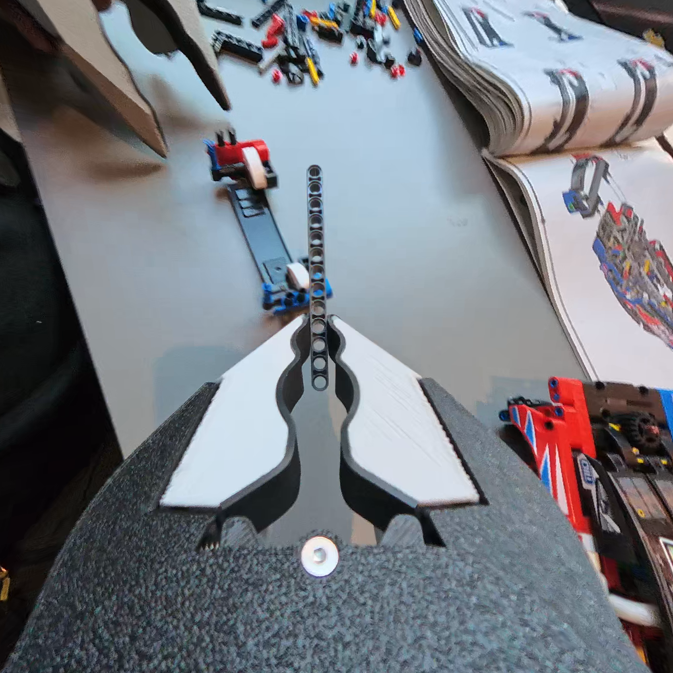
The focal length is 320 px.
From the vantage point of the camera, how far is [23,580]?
0.20 meters

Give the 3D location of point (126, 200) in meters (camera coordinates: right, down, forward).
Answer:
(-0.136, -0.087, 0.205)

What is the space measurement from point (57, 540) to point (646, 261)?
1.688 feet

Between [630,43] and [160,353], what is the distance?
0.50 meters

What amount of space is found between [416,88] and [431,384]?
326mm

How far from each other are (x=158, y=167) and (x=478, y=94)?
0.897ft

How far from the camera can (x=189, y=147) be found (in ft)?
0.75

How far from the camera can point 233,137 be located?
0.22 metres

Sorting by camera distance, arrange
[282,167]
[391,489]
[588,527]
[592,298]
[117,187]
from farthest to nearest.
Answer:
[592,298], [282,167], [117,187], [588,527], [391,489]

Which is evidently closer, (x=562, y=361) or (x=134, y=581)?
(x=134, y=581)

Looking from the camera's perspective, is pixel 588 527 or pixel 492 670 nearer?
pixel 492 670

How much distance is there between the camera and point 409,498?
6.4cm

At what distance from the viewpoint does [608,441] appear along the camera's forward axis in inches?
7.11

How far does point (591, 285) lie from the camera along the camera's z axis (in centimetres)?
28.0

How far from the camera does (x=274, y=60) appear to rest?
275 millimetres

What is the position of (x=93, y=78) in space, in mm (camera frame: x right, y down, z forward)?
(-134, -140, 176)

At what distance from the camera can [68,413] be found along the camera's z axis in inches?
6.72

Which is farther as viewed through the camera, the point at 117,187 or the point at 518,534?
the point at 117,187

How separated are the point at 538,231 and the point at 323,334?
8.94 inches

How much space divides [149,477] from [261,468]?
24mm

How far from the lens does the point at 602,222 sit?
0.29m

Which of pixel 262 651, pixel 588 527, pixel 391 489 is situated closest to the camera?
pixel 262 651

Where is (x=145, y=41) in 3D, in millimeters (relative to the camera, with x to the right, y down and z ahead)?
(-135, -206, 229)
